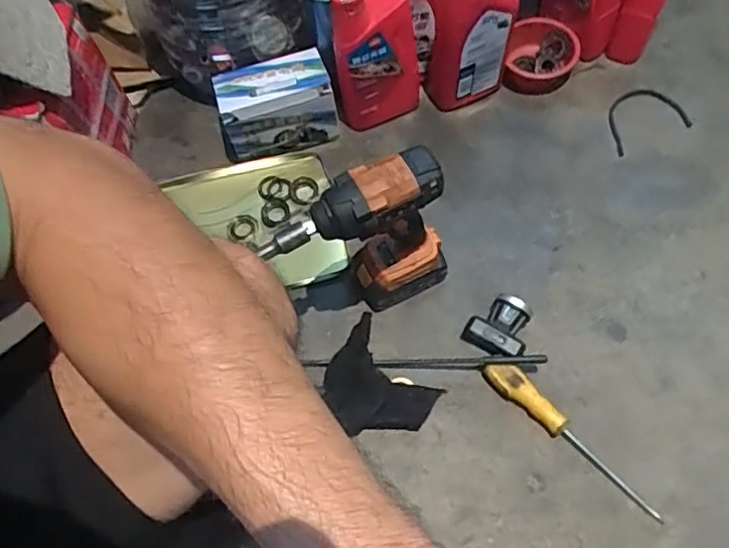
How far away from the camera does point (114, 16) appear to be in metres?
0.93

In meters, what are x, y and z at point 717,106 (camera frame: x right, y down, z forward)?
(0.545, -0.259, 0.921)

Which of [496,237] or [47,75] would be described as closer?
[47,75]

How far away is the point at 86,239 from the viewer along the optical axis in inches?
9.53

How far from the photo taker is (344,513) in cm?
23.1

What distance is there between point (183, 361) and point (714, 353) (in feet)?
2.34

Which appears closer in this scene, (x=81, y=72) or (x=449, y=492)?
(x=449, y=492)

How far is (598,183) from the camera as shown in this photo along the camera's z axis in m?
0.86

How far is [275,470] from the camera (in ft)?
0.76

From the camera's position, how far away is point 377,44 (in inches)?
31.37

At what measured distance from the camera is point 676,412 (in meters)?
0.72

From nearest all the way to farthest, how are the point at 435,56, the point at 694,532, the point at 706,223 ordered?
the point at 694,532 < the point at 706,223 < the point at 435,56

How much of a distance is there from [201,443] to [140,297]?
0.06m

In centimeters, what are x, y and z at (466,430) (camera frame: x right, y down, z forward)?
(12.3, 18.9, 71.9)

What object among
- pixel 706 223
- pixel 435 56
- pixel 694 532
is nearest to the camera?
pixel 694 532

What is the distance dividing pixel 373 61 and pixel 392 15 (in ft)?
0.23

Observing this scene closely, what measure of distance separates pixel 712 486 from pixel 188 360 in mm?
675

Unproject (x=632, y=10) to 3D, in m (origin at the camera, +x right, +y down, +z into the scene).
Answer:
(0.408, -0.400, 0.906)

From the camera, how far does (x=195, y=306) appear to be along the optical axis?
24.5 cm

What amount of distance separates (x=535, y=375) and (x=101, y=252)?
0.62 metres

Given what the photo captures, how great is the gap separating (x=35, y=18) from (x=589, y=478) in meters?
0.84

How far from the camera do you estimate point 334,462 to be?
24.3 centimetres
